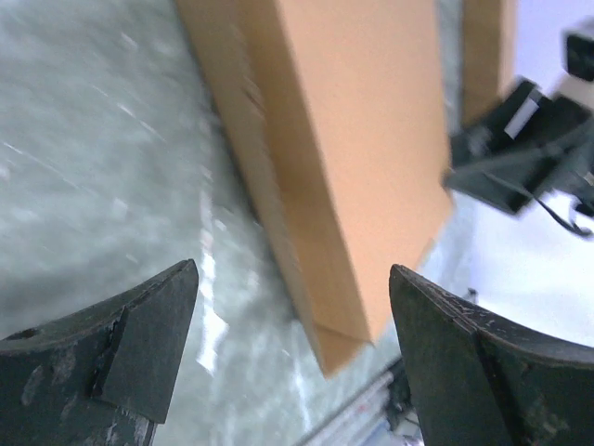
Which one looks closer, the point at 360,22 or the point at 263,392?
the point at 360,22

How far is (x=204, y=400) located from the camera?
220mm

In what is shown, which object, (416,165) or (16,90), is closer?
(16,90)

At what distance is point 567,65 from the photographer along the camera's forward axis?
323 mm

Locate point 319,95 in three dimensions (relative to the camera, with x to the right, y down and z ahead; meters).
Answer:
(0.011, -0.062, 0.172)

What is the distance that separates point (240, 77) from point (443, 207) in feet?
0.754

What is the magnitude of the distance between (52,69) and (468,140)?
0.340 m

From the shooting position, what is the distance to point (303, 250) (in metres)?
0.226

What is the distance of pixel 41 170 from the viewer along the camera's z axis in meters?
0.142

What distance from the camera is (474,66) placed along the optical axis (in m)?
0.497

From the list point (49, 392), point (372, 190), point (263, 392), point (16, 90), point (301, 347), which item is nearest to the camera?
point (49, 392)

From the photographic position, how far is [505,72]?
50.2 centimetres

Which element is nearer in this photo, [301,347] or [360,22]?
[360,22]

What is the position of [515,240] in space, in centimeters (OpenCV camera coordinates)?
(40.5, 2.7, 66.4)

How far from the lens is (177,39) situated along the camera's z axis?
0.179 metres

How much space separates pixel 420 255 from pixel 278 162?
0.528 feet

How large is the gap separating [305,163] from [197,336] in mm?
117

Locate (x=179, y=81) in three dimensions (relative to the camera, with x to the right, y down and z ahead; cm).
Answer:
(-5.9, -7.3, 18.3)

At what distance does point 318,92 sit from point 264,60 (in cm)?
2.8

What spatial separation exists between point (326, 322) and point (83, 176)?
0.181 meters

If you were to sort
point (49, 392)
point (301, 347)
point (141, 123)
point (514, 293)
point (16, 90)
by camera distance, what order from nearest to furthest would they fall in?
point (49, 392) < point (16, 90) < point (141, 123) < point (301, 347) < point (514, 293)

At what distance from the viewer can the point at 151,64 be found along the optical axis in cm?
17.1

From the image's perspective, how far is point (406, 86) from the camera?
0.243 metres
